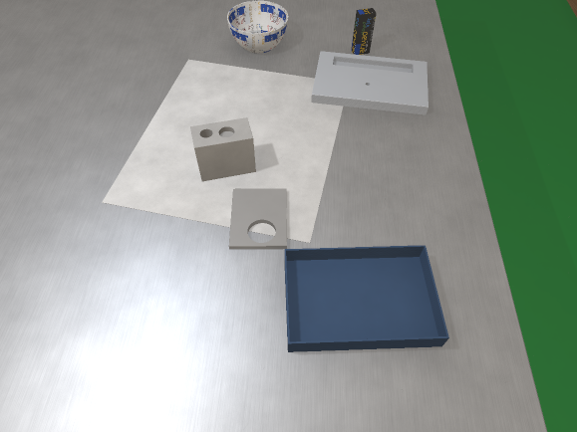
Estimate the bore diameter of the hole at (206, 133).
1.9 cm
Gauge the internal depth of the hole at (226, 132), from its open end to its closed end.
0.9 cm
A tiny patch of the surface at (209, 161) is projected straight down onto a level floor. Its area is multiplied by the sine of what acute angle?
0 deg
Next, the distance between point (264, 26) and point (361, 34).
20.9 cm
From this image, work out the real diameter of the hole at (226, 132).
2.3 cm
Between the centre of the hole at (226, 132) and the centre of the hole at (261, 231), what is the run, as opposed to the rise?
14.5 cm
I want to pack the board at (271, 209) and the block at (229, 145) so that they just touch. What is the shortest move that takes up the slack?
3.3 cm
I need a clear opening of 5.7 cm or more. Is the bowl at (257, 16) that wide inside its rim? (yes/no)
Yes
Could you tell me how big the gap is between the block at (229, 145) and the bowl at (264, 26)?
25.3 cm
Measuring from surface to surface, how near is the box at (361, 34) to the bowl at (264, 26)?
13.0 cm
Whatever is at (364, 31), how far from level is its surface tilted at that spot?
90 deg
